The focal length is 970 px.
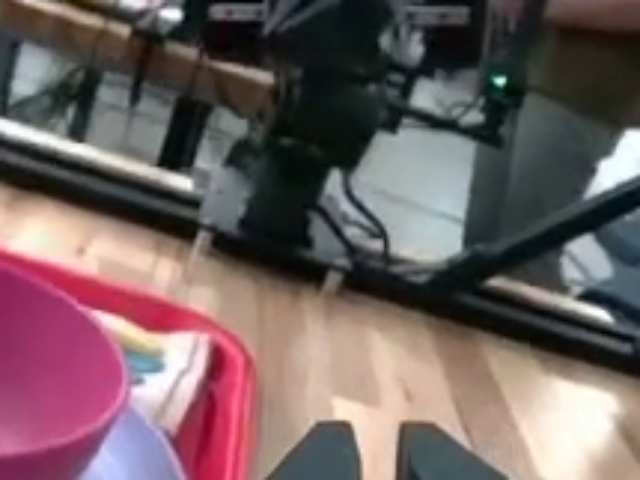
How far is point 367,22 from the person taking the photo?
0.591m

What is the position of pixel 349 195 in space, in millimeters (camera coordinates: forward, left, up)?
(827, -25, 37)

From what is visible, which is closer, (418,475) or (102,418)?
(418,475)

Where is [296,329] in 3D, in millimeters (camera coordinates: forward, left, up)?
(670, 17, -63)

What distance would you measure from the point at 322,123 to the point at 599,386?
300mm

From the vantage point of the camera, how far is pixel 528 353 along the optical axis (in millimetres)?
784

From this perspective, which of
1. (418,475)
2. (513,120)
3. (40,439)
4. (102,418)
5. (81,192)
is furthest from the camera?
(513,120)

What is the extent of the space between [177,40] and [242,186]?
1.002 metres

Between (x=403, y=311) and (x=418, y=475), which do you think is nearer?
(x=418, y=475)

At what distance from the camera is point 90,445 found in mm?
310

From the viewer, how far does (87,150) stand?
89.3 centimetres

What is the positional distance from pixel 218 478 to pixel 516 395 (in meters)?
0.321

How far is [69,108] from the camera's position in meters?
2.606

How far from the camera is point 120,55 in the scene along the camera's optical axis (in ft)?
5.687

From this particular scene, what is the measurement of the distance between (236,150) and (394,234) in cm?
18.0

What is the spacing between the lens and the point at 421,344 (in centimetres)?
72.3

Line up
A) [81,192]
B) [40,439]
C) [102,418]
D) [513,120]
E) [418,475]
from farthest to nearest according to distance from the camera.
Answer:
[513,120] > [81,192] > [40,439] > [102,418] > [418,475]

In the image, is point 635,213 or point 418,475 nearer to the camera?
point 418,475

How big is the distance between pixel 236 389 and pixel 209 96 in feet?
4.164

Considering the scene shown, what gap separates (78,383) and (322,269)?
420 mm

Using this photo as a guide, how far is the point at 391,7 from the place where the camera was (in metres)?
0.599

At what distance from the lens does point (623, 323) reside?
2.833ft

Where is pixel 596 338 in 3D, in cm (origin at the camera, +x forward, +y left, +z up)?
(82.1, -23.5, -8.4)
